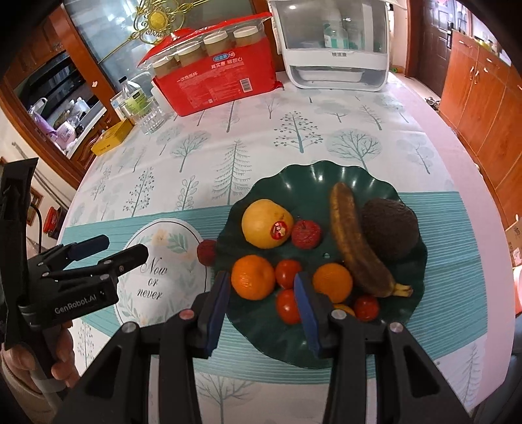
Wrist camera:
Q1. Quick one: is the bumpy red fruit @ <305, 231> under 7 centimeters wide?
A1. yes

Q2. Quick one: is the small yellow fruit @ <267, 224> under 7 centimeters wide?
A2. yes

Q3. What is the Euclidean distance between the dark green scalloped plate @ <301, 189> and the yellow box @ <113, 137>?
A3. about 67.4 centimeters

